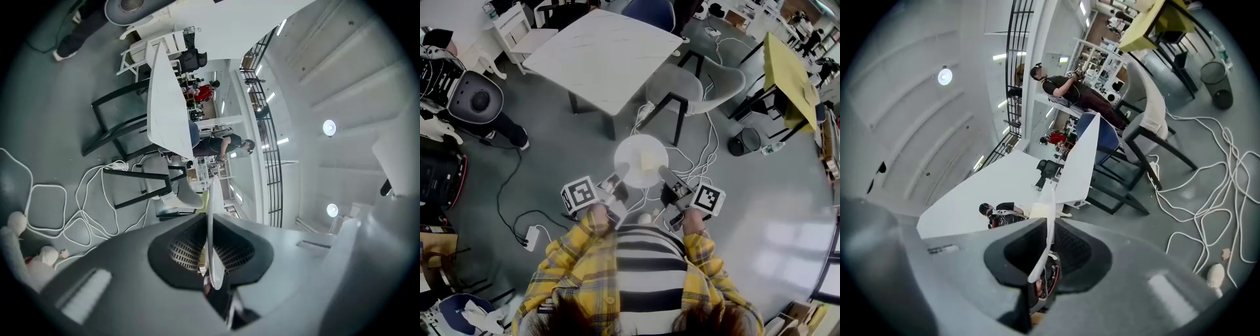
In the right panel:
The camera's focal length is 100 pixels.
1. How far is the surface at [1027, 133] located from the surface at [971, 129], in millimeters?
approx 3211 millimeters
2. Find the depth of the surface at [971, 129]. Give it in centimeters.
Roughly 432.8 centimeters from the viewpoint.
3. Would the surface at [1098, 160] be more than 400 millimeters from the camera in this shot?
Yes.
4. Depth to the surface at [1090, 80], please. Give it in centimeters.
Looks like 222.2 centimeters.
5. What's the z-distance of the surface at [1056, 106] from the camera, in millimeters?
The depth is 3018 millimeters.
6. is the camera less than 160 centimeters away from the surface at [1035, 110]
No.
